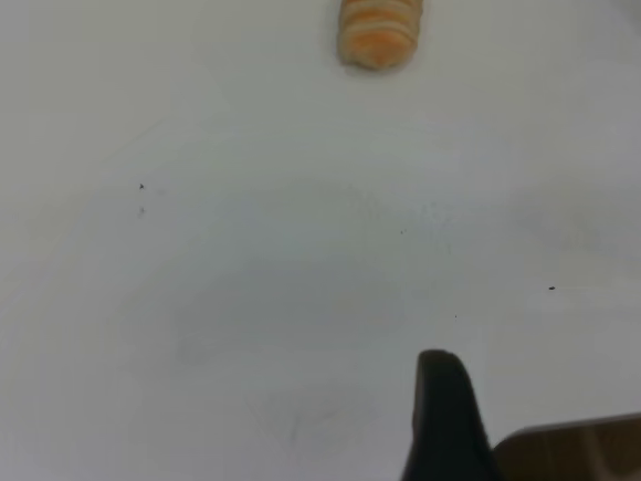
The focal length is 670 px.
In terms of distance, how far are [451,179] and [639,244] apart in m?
0.138

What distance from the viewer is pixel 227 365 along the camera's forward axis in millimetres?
441

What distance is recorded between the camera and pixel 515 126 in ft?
1.730

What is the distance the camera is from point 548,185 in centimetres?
50.3

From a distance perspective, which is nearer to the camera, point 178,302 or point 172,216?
point 178,302

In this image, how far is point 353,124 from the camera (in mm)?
528

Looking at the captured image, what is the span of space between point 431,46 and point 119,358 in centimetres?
34.7

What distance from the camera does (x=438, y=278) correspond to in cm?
46.9

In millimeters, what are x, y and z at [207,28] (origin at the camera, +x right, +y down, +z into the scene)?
(-95, -178, 571)

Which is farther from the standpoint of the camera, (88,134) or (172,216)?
(88,134)

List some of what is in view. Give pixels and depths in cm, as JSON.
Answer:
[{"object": "long bread", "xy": [378, 19], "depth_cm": 52.7}]

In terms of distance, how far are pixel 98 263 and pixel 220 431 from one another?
147mm

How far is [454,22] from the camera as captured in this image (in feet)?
1.888

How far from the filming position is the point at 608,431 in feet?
1.399

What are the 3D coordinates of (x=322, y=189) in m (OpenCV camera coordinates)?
(0.001, -0.038, 0.501)

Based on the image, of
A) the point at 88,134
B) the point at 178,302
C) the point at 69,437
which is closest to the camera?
the point at 69,437

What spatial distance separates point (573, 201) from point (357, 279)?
0.170 metres

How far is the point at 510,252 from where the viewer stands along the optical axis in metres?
0.478
